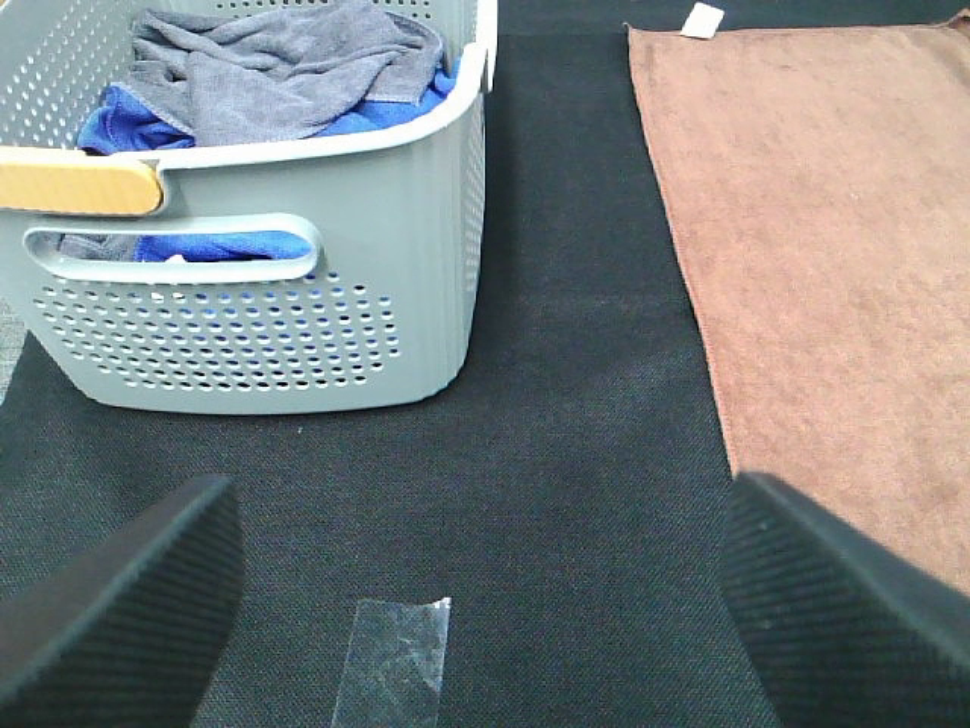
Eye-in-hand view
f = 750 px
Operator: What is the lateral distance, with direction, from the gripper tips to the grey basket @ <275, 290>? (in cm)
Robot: 9 to the left
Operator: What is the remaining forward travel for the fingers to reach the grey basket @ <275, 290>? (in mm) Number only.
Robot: 221
